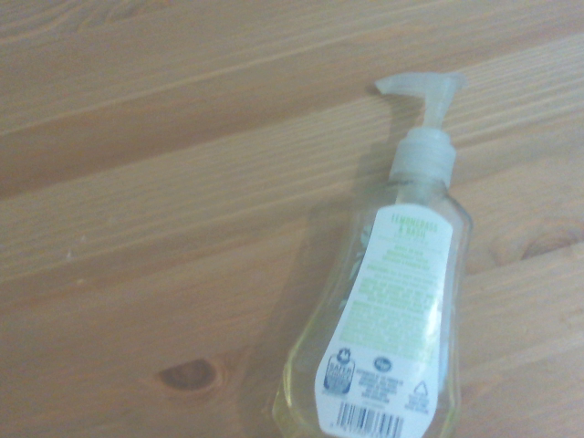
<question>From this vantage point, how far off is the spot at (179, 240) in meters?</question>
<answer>0.266 meters</answer>
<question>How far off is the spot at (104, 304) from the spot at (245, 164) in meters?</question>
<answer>0.095 meters</answer>
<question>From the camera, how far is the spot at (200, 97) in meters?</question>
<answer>0.283 meters</answer>
